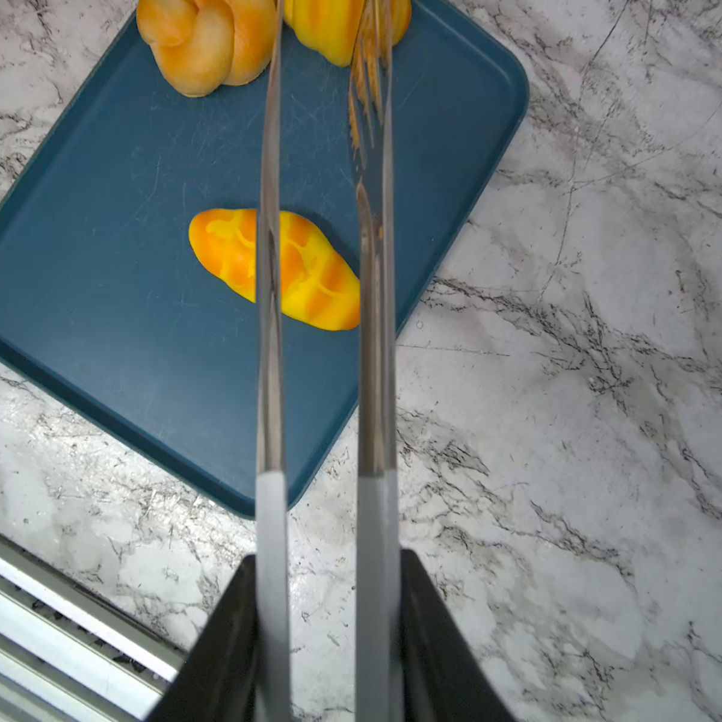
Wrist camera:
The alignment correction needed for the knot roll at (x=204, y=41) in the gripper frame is 82 millimetres left and 139 millimetres up.
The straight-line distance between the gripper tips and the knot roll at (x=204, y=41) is 303 millimetres.
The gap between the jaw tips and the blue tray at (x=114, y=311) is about 252 millimetres.
